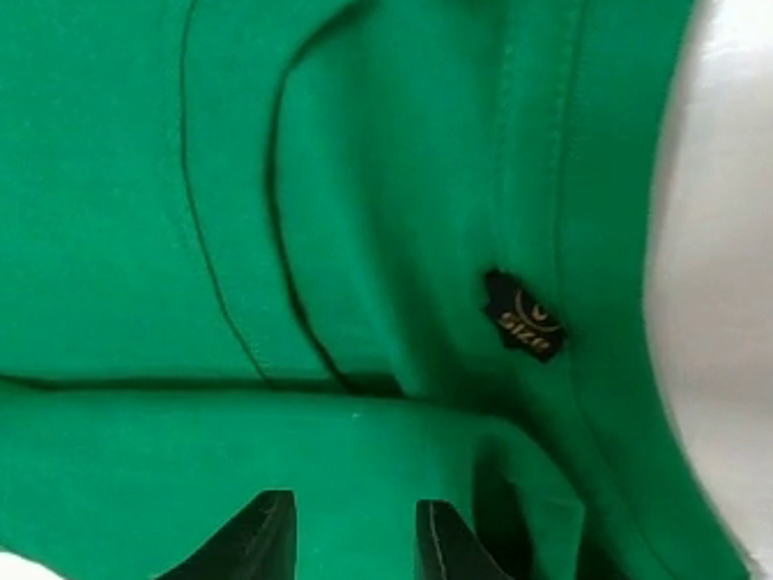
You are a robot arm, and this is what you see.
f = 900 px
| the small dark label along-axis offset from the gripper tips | 38 mm. |
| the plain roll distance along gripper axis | No plain roll visible. |
